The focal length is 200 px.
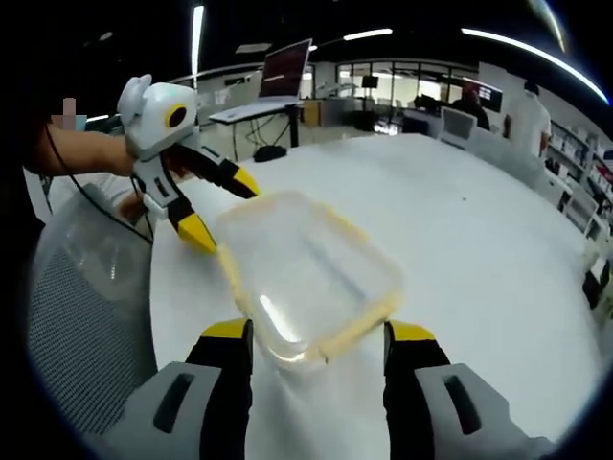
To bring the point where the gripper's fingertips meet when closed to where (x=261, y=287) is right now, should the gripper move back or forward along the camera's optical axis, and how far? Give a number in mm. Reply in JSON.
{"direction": "forward", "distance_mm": 58}

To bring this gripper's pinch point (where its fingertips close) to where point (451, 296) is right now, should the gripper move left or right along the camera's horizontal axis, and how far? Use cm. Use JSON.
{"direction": "right", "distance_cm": 14.4}

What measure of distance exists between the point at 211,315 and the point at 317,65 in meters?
6.376

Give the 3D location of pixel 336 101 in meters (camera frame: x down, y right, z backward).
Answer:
(-3.210, 0.522, -4.171)

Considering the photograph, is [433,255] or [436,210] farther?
[436,210]

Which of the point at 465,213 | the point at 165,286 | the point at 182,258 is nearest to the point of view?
the point at 165,286

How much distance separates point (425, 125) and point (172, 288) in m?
4.521

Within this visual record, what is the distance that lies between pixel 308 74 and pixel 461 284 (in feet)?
20.300

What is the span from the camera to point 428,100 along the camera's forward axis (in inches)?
129.42

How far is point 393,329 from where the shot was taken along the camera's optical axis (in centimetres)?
9.3

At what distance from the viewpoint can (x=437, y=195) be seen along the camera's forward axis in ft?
1.181

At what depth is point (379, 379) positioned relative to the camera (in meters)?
0.131

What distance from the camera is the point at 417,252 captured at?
0.243m

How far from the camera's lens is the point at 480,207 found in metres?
0.331

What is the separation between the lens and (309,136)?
369.0 cm

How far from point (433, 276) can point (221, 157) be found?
0.286 m

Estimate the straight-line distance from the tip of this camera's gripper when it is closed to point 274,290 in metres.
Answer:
0.074

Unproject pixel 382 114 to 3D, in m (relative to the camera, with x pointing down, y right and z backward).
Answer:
(-2.963, 1.684, -4.253)

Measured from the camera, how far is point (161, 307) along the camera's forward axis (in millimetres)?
182

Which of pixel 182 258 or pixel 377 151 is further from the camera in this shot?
pixel 377 151

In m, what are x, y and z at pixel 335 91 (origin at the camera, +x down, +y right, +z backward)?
(-3.717, 0.538, -4.376)

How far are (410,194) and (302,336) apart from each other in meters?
0.335

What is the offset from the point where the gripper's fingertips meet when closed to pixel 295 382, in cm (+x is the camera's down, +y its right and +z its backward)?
(6.8, -2.7, -0.6)

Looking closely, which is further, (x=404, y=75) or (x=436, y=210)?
(x=404, y=75)

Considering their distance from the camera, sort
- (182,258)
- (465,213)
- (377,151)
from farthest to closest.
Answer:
(377,151) > (465,213) > (182,258)

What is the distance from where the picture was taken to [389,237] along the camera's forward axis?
0.882 ft

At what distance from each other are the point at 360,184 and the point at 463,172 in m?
0.395
